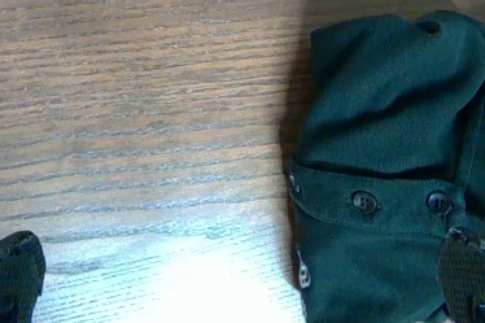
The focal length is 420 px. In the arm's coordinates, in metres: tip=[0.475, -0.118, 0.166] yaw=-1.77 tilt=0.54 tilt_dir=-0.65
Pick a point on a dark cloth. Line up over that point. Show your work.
Dark cloth: pixel (455, 135)
Spot straight below the gripper: (168, 163)
Offset right in the image ≈ 0.151 m
Offset up in the image ≈ 0.021 m
Image right, in the arm's axes = (cos(yaw), sin(yaw)) = (cos(-1.77), sin(-1.77)) = (-0.198, -0.980)
Image up, in the arm's axes = (-sin(yaw), cos(yaw)) = (0.980, -0.198)
Move = offset right × image right + offset up × image up = 0.151 × (-0.198, -0.980) + 0.021 × (0.980, -0.198) = (-0.009, -0.152) m
New position = tip + move = (0.475, -0.118) + (-0.009, -0.152) = (0.466, -0.270) m
Length of the move = √((-0.009)² + (-0.152)²) = 0.152 m
Lined up before the move (within 0.02 m)? 0.152 ≥ 0.02, so no
